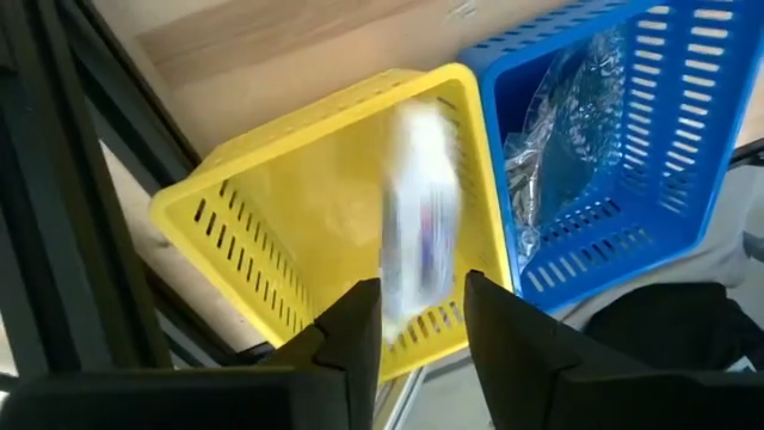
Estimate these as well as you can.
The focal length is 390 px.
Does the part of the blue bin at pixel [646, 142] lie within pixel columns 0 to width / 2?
no
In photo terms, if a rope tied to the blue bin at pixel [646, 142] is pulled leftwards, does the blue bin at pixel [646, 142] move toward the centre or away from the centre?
toward the centre
